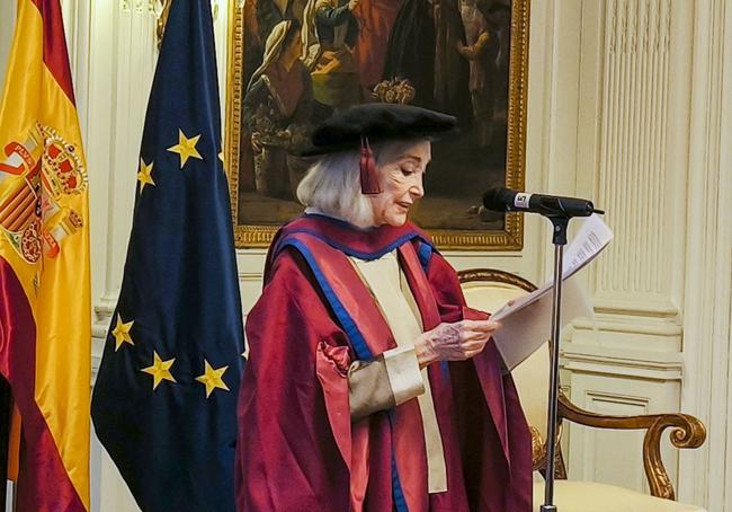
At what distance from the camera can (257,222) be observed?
8376 millimetres

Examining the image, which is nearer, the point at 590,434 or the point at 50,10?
the point at 50,10

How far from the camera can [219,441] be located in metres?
6.74

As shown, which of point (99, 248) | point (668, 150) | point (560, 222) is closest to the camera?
point (560, 222)

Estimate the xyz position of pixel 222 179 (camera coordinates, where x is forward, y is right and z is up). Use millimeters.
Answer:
(6800, -445, 236)

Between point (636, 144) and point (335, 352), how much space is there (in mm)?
3977

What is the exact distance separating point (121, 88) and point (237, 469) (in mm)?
2226

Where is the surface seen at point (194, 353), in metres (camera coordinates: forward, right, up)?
(6.74, -0.53, -0.30)

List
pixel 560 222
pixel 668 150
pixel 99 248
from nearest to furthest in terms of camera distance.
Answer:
pixel 560 222 → pixel 99 248 → pixel 668 150

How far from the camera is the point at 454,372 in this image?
630 cm

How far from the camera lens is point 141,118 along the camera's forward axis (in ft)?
25.3

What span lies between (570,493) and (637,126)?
2.17m

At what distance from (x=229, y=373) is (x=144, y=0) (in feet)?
5.27

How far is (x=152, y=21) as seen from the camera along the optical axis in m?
7.73

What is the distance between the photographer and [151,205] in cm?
670

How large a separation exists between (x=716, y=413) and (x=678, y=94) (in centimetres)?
134

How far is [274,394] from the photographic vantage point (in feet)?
18.6

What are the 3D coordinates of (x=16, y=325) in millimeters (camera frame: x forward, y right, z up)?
(6231, -994, -197)

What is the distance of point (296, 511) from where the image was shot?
5.61 meters

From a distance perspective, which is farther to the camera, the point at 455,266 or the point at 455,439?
the point at 455,266

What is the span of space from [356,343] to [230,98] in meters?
2.53

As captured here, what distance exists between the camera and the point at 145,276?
665 cm
